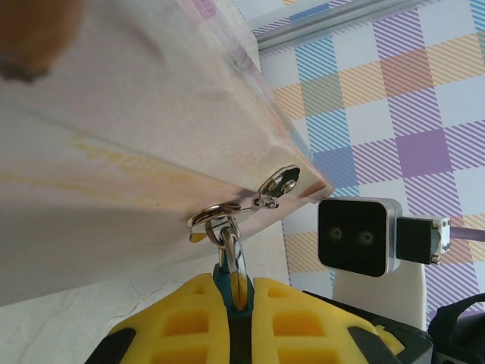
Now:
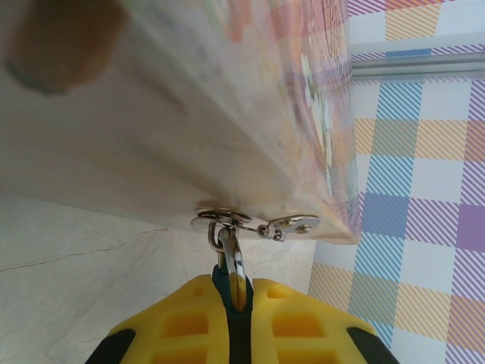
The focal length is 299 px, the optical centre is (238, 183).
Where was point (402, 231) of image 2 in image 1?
[354, 179]
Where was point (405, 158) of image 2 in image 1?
[337, 111]
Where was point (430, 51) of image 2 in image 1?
[327, 5]
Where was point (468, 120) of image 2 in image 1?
[380, 60]
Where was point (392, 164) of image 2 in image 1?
[328, 120]
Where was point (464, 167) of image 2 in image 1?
[389, 103]
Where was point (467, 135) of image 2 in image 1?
[382, 73]
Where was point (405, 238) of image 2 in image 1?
[359, 184]
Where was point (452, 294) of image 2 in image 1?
hidden
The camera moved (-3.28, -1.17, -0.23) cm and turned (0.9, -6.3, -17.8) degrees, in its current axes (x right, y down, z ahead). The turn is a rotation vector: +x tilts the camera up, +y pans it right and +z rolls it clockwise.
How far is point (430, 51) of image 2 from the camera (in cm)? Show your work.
In image 1: (327, 5)
Lens distortion: small
With the camera's turn undone = (327, 5) rotated by (-0.9, 6.3, 17.8) degrees = (415, 45)
Parallax in x = 415 - 430 = -15 px
Pixels from centre = 415 - 238 = 177 px
Depth = (focal length * move right - pixels from centre * move ahead) / parallax = (299 * (-3.28) - 177 * (-0.23)) / (-15) = (-980.72 - (-40.71)) / (-15) = -940.01 / (-15) = 62.7 cm
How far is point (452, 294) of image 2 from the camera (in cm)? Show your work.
In image 1: hidden, so can't triangulate
Depth by eye ≈ 55.8 cm
